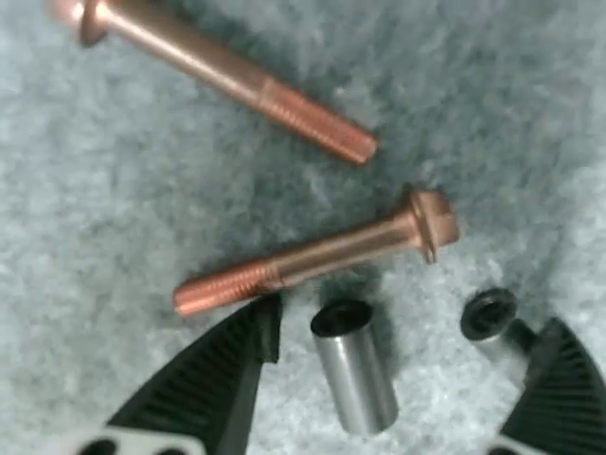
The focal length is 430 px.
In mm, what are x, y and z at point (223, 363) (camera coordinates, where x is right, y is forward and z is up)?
(-20, 96, -30)

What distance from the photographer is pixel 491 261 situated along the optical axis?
0.385 ft

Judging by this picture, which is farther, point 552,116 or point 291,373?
point 291,373

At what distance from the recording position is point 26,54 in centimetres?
9.2

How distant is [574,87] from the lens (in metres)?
0.102

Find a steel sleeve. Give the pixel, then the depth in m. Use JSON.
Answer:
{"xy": [352, 374], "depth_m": 0.115}

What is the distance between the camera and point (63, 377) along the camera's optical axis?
12.3cm

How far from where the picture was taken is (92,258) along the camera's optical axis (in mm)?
112

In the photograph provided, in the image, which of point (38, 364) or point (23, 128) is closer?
point (23, 128)

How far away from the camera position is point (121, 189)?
0.106 meters

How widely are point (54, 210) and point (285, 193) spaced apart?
58 mm

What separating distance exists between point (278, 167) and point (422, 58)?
0.138 ft

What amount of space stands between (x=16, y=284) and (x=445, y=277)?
0.378ft

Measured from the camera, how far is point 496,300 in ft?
0.394

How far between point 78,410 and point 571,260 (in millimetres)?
148

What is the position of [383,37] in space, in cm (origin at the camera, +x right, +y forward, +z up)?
(1.6, 9.7, 4.3)

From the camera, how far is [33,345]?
11.9 centimetres
